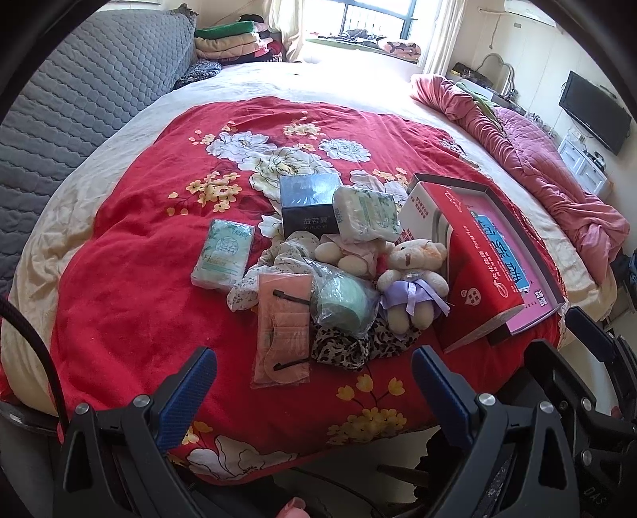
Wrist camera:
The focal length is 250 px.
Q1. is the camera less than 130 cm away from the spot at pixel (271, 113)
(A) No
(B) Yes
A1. B

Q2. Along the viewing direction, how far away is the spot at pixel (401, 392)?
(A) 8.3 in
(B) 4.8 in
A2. A

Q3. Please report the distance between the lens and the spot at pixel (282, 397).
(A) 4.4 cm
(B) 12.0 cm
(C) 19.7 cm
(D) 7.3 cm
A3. C

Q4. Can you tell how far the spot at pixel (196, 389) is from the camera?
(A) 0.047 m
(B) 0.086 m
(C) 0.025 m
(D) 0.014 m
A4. B

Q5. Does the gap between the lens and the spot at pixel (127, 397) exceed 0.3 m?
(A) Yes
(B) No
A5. B

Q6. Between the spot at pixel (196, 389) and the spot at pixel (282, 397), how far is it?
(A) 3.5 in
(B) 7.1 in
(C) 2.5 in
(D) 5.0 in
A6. D

